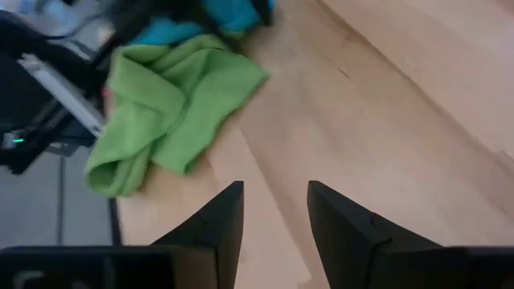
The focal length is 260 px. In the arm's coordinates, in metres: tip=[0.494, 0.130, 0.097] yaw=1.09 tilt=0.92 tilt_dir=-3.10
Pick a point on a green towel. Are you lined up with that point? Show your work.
Green towel: pixel (179, 87)
Going straight down, the gripper lands at: (346, 216)
Gap right in the picture ≈ -0.164 m
Gap up in the picture ≈ 0.157 m
Picture right, in the arm's axes = (cos(yaw), sin(yaw)) = (cos(1.09), sin(1.09)) = (0.462, 0.887)
Picture up, in the arm's axes = (-sin(yaw), cos(yaw)) = (-0.887, 0.462)
Move = gap right · picture right + gap up · picture up = -0.164 · (0.462, 0.887) + 0.157 · (-0.887, 0.462) = (-0.215, -0.073) m
Goal = tip + move = (0.494, 0.130) + (-0.215, -0.073) = (0.279, 0.057) m
Distance to move = √((-0.215)² + (-0.073)²) = 0.227 m
Lined up (within 0.02 m)? 0.227 ≥ 0.02, so no
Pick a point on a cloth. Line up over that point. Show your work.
Cloth: pixel (236, 16)
Going straight down, the gripper lands at: (346, 216)
Gap right in the picture ≈ -0.070 m
Gap up in the picture ≈ 0.194 m
Picture right, in the arm's axes = (cos(yaw), sin(yaw)) = (cos(1.09), sin(1.09)) = (0.462, 0.887)
Picture up, in the arm's axes = (-sin(yaw), cos(yaw)) = (-0.887, 0.462)
Move = gap right · picture right + gap up · picture up = -0.070 · (0.462, 0.887) + 0.194 · (-0.887, 0.462) = (-0.204, 0.028) m
Goal = tip + move = (0.494, 0.130) + (-0.204, 0.028) = (0.290, 0.158) m
Distance to move = √((-0.204)² + 0.028²) = 0.206 m
Lined up already (within 0.02 m)? 0.206 ≥ 0.02, so no
